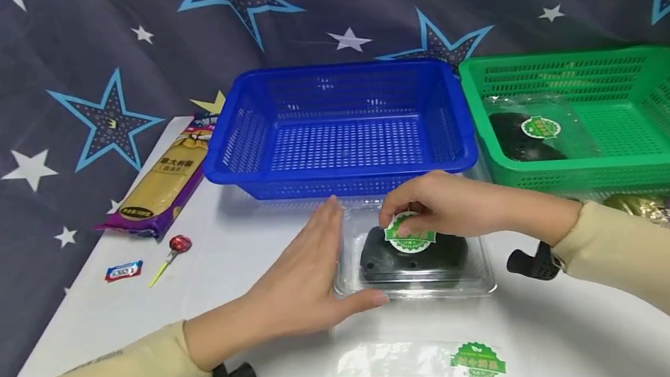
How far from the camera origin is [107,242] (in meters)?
0.532

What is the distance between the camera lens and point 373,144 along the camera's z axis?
1.927ft

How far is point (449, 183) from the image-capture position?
312 millimetres

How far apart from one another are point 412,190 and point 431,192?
20 mm

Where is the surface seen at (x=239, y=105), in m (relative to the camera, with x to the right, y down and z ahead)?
(-0.149, -0.143, 0.558)

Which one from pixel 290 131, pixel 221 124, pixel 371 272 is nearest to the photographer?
pixel 371 272

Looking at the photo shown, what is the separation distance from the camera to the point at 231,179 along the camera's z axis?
45.6 cm

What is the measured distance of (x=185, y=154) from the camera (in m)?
0.600

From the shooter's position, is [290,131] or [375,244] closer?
[375,244]

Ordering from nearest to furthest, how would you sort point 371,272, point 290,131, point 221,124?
point 371,272 < point 221,124 < point 290,131

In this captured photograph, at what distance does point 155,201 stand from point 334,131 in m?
0.307

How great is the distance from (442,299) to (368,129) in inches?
13.46

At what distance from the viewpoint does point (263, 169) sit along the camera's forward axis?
58.0cm

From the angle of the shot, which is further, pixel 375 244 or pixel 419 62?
pixel 419 62

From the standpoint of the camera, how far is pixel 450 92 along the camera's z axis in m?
0.495

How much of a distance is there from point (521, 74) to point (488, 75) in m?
0.054

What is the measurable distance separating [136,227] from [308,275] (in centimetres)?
30.5

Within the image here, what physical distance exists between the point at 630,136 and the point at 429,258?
0.421 m

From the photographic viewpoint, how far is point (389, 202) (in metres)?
0.360

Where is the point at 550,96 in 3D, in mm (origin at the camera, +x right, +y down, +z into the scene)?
(335, -159, 522)

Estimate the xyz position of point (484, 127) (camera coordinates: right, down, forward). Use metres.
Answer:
(0.192, -0.087, 0.437)

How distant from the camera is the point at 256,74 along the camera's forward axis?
1.928 feet
